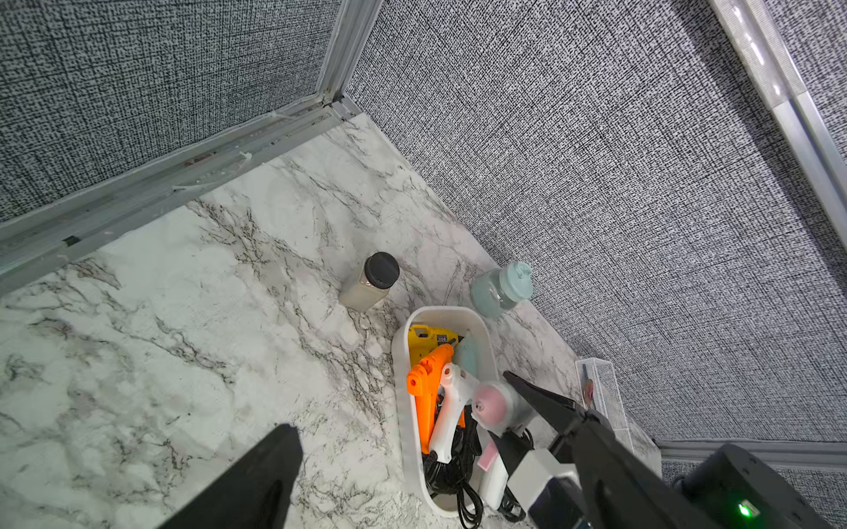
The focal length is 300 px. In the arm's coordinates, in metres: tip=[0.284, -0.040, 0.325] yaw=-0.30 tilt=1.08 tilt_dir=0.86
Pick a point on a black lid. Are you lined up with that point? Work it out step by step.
Black lid: at (380, 265)
Where the gripper would land if it went straight down: (260, 434)
Error right in the picture ≈ 0.077 m
Error up in the picture ≈ 0.174 m
Picture right, in the arm's axes = (cos(yaw), sin(yaw)) = (cos(-0.30), sin(-0.30)) = (0.955, -0.296)
Picture up, in the arm's axes = (-sin(yaw), cos(yaw)) = (0.296, 0.955)
Move = error right × picture right + error up × picture up = 0.077 × (0.955, -0.296) + 0.174 × (0.296, 0.955) = (0.125, 0.143) m
Target = tip + move = (0.284, -0.040) + (0.125, 0.143) = (0.409, 0.103) m
Length of the move = √(0.125² + 0.143²) = 0.190 m
Lined up (within 0.02 m)? 0.190 ≥ 0.02, so no
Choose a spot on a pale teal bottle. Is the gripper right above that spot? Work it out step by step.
Pale teal bottle: at (501, 287)
Where the gripper would land if it went straight down: (260, 434)
Error right in the picture ≈ 0.321 m
Error up in the picture ≈ 0.215 m
Picture right, in the arm's axes = (cos(yaw), sin(yaw)) = (cos(-0.30), sin(-0.30)) = (0.955, -0.296)
Picture up, in the arm's axes = (-sin(yaw), cos(yaw)) = (0.296, 0.955)
Move = error right × picture right + error up × picture up = 0.321 × (0.955, -0.296) + 0.215 × (0.296, 0.955) = (0.370, 0.110) m
Target = tip + move = (0.284, -0.040) + (0.370, 0.110) = (0.654, 0.070) m
Length of the move = √(0.370² + 0.110²) = 0.386 m
Lined up (within 0.02 m)? 0.386 ≥ 0.02, so no
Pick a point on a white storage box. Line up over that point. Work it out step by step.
White storage box: at (457, 318)
Where the gripper would land if it went straight down: (260, 434)
Error right in the picture ≈ 0.246 m
Error up in the picture ≈ 0.157 m
Picture right, in the arm's axes = (cos(yaw), sin(yaw)) = (cos(-0.30), sin(-0.30)) = (0.955, -0.296)
Picture up, in the arm's axes = (-sin(yaw), cos(yaw)) = (0.296, 0.955)
Move = error right × picture right + error up × picture up = 0.246 × (0.955, -0.296) + 0.157 × (0.296, 0.955) = (0.281, 0.077) m
Target = tip + move = (0.284, -0.040) + (0.281, 0.077) = (0.565, 0.037) m
Length of the move = √(0.281² + 0.077²) = 0.291 m
Lined up before the move (within 0.02 m)? 0.291 ≥ 0.02, so no
